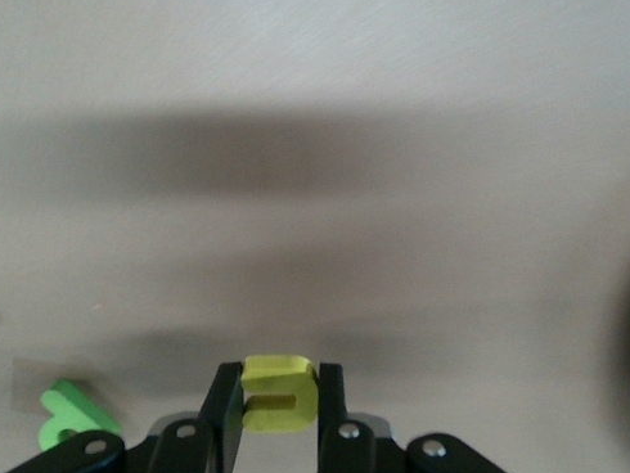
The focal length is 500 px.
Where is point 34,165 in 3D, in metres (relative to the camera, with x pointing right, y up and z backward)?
(-0.097, 0.025, -0.169)

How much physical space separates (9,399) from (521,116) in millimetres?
218

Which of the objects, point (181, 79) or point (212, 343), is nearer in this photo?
point (181, 79)

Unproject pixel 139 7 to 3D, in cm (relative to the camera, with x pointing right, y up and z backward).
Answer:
(-5.6, 7.4, -15.5)

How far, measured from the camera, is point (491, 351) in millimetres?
194

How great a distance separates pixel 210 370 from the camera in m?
0.194

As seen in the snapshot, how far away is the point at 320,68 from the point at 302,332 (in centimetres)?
9.6

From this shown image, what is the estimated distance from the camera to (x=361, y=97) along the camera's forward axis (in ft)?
0.542

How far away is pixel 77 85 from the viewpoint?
16.2 centimetres

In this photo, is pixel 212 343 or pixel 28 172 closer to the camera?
pixel 28 172

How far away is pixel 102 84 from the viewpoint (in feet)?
0.531

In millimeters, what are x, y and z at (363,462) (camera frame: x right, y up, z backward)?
(10, -48, -109)

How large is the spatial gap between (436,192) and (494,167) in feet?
0.071

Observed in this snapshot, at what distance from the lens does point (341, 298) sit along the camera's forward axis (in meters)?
0.186

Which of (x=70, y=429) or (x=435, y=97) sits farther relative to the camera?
(x=70, y=429)

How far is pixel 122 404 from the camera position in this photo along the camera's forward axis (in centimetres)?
19.7

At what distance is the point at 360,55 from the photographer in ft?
0.529

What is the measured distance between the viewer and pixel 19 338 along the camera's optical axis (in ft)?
0.616

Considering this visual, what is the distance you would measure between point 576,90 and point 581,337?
0.306ft

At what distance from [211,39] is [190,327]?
103 mm

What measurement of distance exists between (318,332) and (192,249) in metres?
0.056
